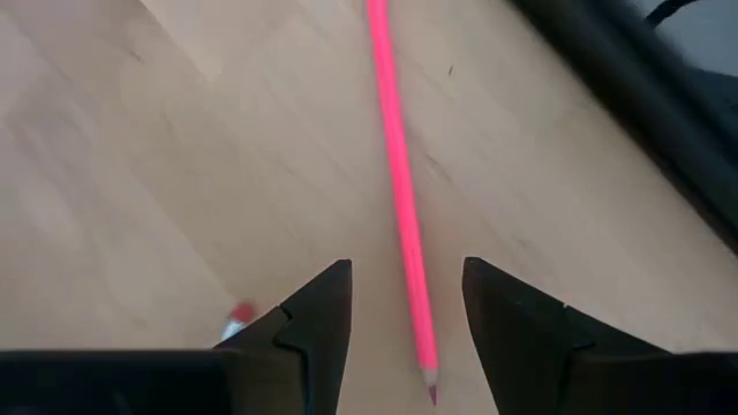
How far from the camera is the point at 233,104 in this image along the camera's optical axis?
0.15 m

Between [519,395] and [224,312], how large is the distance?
11.8cm

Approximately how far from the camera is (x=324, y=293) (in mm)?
79

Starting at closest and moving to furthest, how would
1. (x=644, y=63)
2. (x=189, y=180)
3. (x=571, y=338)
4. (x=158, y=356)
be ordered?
(x=158, y=356)
(x=571, y=338)
(x=644, y=63)
(x=189, y=180)

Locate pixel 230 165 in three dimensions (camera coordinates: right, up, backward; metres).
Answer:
(-0.058, 0.018, -0.153)

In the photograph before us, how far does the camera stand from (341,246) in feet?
0.49

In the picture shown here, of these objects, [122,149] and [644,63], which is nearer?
[644,63]

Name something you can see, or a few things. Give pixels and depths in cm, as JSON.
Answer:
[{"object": "pink pencil", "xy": [398, 190], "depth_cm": 14.4}, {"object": "counter", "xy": [138, 138], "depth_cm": 15.7}]

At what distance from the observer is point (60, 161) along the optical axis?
0.16 meters

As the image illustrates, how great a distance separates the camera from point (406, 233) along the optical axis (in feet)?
0.47

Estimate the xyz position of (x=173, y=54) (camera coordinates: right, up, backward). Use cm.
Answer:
(-8.4, 6.6, -15.8)

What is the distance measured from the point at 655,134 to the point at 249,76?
0.518 ft

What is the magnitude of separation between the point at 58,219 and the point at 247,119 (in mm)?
93

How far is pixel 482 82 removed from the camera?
0.15m

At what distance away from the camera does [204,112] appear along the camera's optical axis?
0.510 ft

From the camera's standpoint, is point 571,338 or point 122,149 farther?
point 122,149

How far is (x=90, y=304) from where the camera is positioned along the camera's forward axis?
0.15 m

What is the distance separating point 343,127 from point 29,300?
152mm
